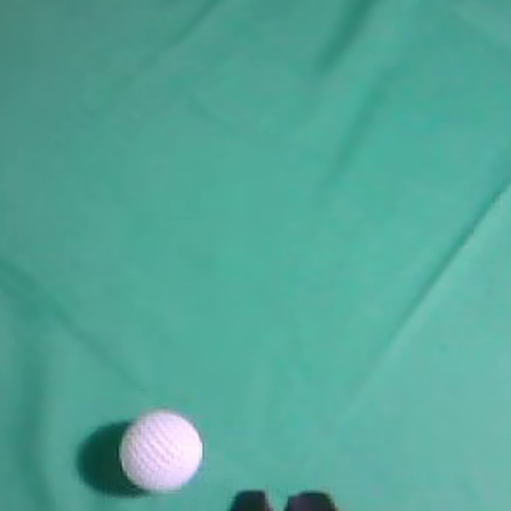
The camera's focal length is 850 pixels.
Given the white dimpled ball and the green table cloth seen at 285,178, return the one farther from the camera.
The green table cloth
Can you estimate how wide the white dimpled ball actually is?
1.6 inches
